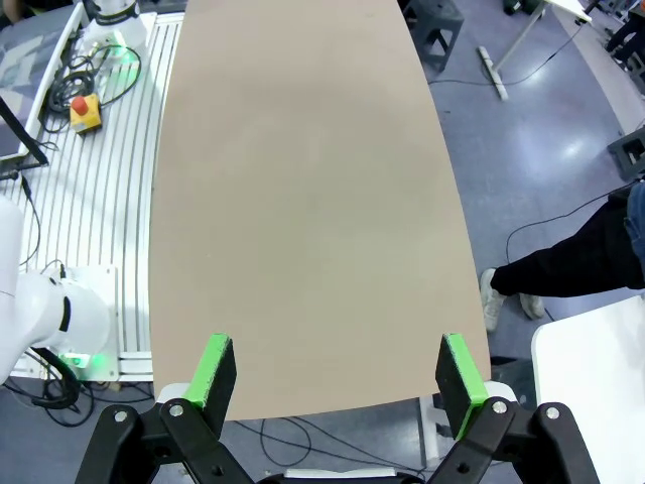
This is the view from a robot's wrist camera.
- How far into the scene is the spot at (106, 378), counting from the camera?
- Approximately 60.8 cm
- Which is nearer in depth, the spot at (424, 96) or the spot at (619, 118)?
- The spot at (424, 96)
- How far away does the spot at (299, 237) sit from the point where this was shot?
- Approximately 63.7 cm
